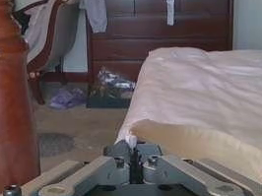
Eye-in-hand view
[INFO] farther of pixel (173, 51) and the clothes at (92, 1): clothes at (92, 1)
[INFO] spatial distance the clothes at (92, 1) to pixel (63, 81) (meters): 0.9
[INFO] estimated depth of pixel (249, 131) (meters): 0.8
[INFO] pixel (122, 59) rearward offset from pixel (205, 94) (meters): 2.1
[INFO] extra camera distance pixel (63, 81) compared to pixel (178, 23) (meters): 0.6
[INFO] pixel (261, 136) distance from lens (meters): 0.7
